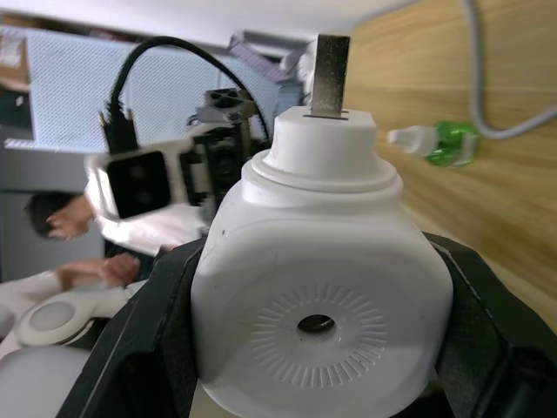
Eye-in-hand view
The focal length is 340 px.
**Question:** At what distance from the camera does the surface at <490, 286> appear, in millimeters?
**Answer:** about 67 millimeters

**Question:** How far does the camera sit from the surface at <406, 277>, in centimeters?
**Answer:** about 6.8 centimeters

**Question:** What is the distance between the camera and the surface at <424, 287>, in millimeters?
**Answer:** about 69 millimeters

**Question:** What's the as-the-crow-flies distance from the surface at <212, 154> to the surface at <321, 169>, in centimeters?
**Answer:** about 17.1 centimeters

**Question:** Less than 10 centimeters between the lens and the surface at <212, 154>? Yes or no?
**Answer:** no

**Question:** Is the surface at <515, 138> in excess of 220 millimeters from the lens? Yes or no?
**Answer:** yes

